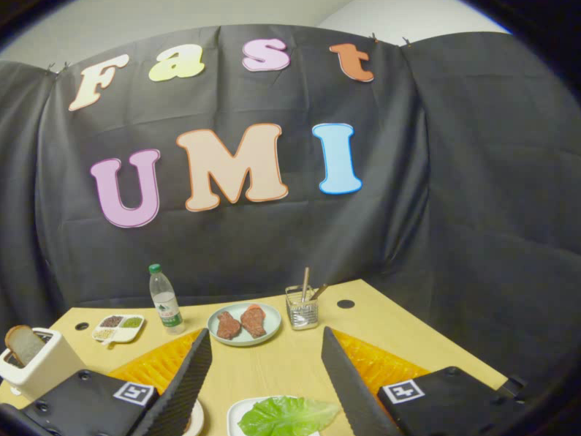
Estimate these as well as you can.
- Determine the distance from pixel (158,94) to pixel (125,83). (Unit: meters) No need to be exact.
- 0.20 m
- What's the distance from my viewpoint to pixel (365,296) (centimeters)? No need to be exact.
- 76 cm
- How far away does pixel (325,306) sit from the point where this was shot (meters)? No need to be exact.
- 0.71 m
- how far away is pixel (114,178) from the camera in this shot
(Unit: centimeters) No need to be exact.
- 69 cm
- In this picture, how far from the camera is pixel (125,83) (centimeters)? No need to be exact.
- 65 cm
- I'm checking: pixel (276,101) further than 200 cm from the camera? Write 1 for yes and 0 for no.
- 0
